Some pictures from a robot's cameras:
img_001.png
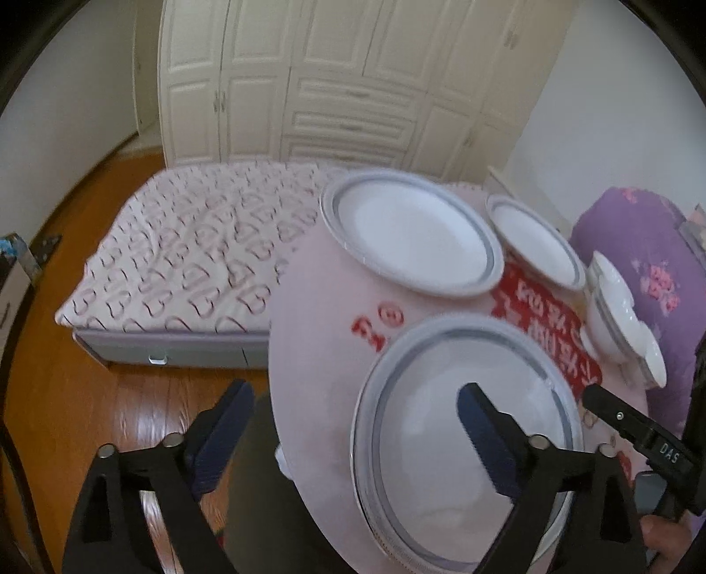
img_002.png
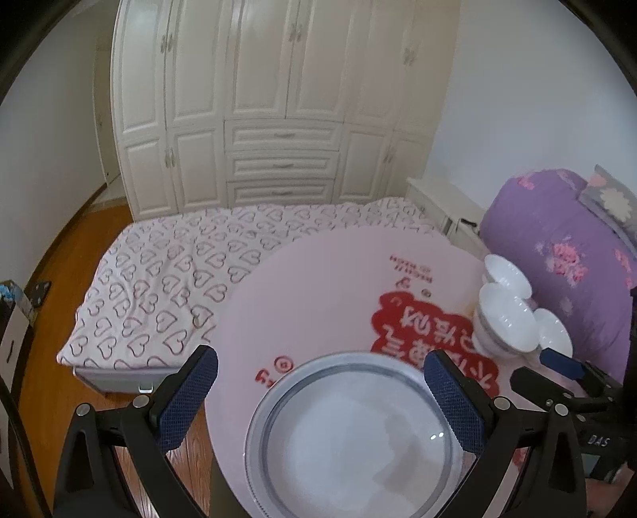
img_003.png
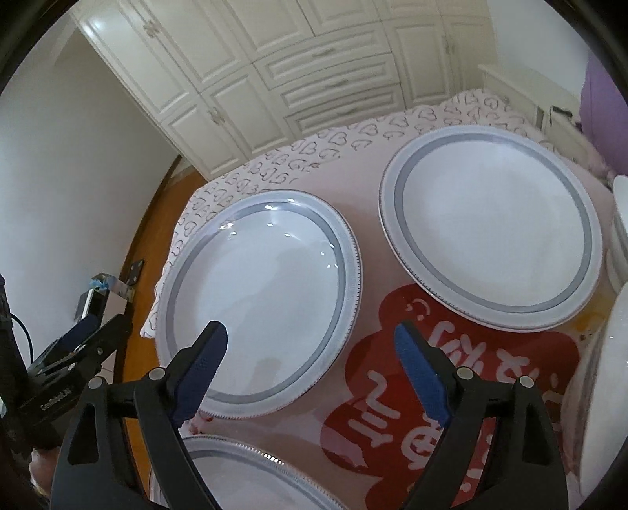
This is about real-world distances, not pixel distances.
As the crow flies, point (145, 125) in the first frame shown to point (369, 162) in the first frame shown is 2.68 metres.
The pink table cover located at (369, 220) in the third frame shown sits 0.20 metres from the camera.
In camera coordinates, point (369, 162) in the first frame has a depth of 1.64 metres.
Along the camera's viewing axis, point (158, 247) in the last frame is 1.75 metres out.
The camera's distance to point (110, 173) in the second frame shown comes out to 2.29 metres.
